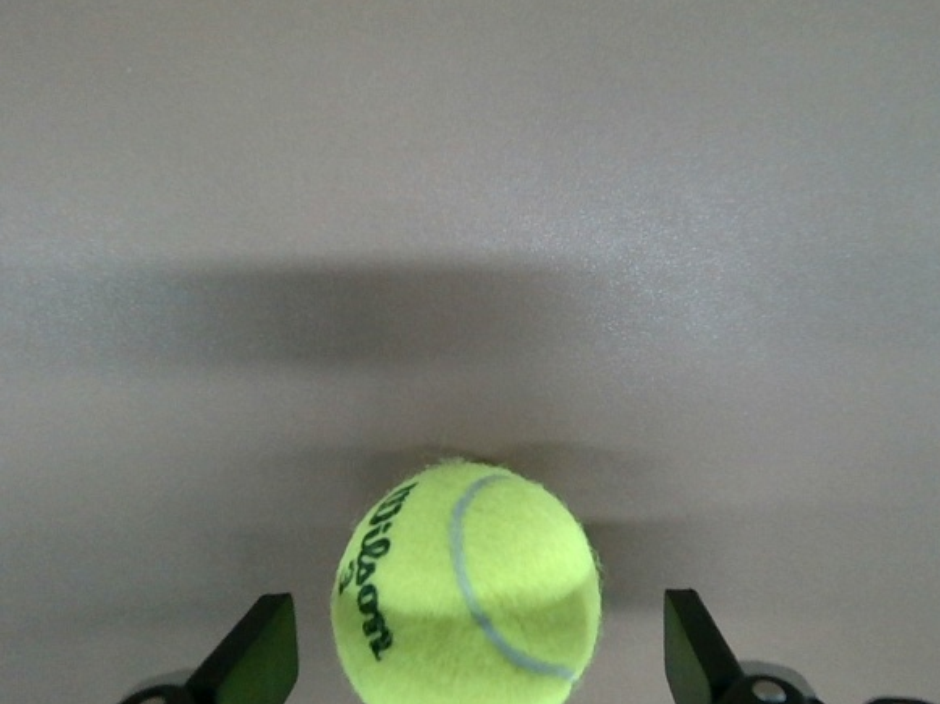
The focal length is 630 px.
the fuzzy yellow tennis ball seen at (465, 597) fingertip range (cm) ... 3.0
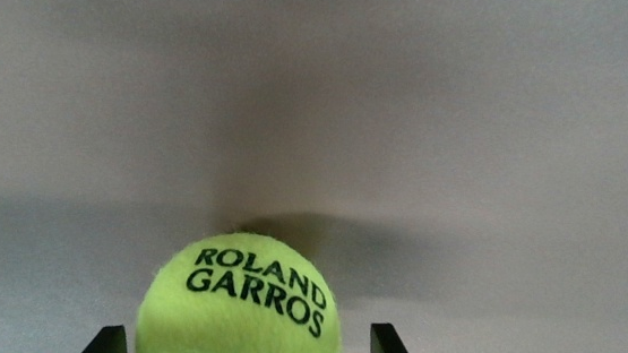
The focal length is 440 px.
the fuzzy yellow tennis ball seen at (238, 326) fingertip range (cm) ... 5.0
